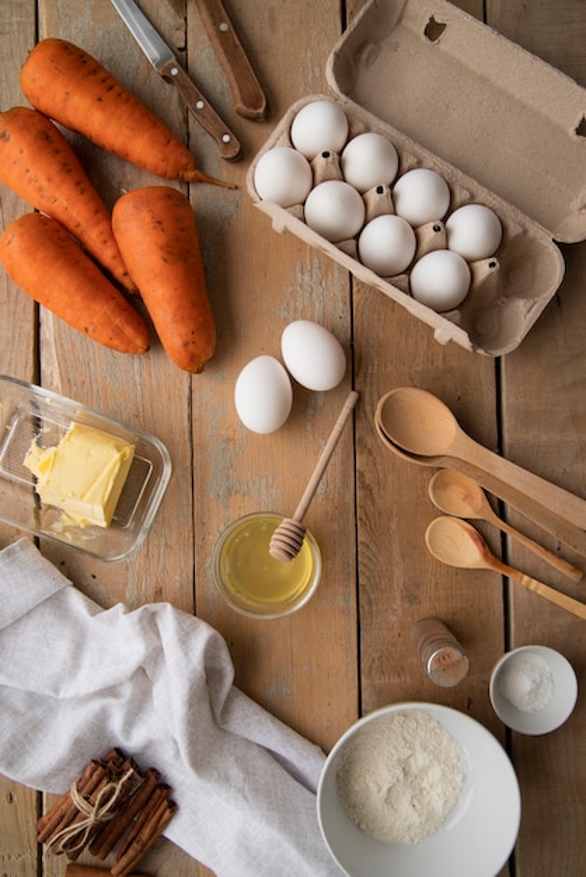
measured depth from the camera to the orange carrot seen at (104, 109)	88.8 centimetres
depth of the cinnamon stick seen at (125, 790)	88.1 centimetres
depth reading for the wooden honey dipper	84.9 centimetres
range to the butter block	86.3 centimetres
